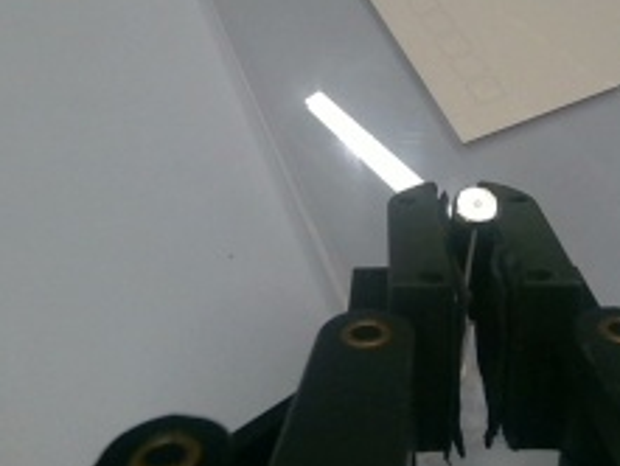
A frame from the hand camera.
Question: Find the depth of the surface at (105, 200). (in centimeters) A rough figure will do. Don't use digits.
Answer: Seventeen centimetres.

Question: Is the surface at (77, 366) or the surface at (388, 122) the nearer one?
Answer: The surface at (77, 366).

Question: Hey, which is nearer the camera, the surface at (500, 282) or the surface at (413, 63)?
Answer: The surface at (500, 282).

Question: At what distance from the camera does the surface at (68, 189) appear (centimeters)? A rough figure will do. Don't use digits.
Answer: Seventeen centimetres.

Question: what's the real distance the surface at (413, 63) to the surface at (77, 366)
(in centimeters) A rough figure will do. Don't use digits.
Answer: Twelve centimetres.

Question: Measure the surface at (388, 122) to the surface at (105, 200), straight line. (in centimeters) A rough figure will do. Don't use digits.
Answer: Eight centimetres.

